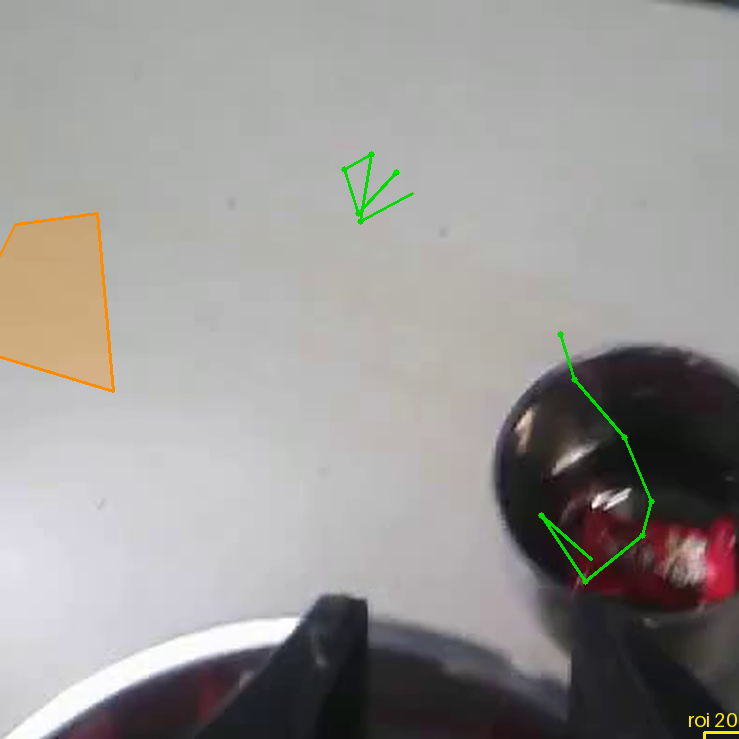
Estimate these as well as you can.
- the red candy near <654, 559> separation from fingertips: 11.9 cm.
